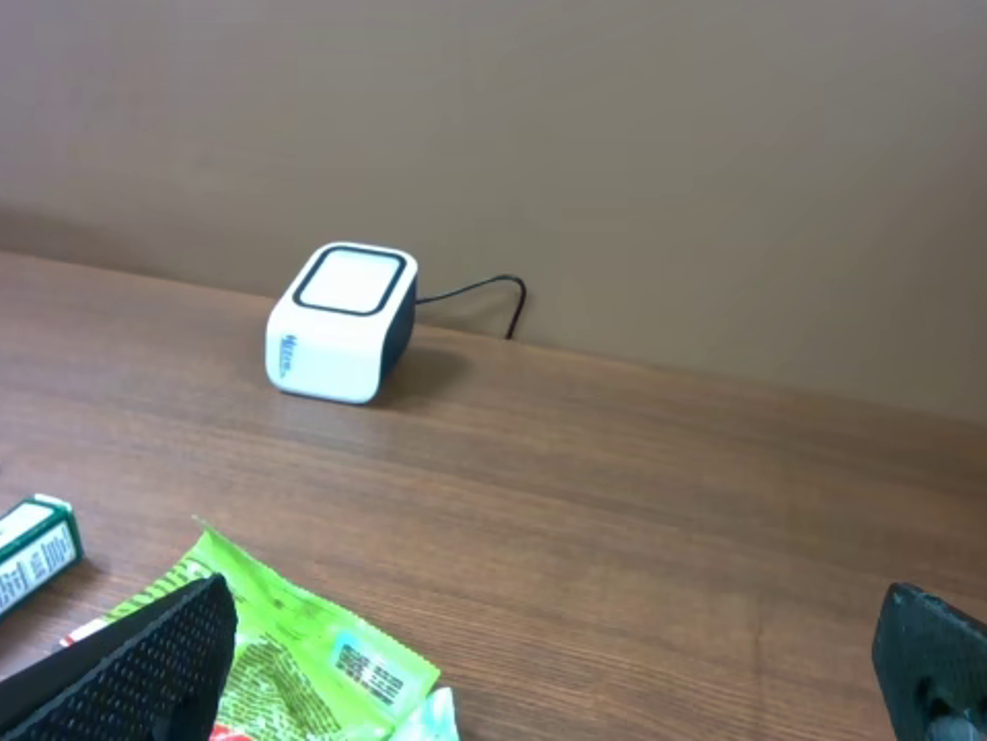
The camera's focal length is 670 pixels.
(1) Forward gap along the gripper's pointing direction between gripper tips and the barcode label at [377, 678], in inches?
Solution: ~4.5 inches
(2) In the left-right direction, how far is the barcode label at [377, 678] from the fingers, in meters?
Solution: 0.071 meters to the left
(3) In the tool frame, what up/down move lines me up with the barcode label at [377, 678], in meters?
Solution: 0.149 meters down
